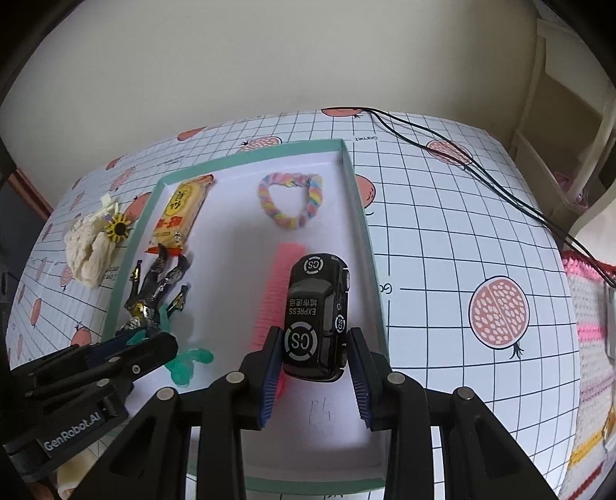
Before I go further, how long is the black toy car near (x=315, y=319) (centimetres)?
Around 7.0 cm.
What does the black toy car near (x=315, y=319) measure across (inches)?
Around 1.3 in.
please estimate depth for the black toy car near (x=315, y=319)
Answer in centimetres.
Around 11.2 cm.
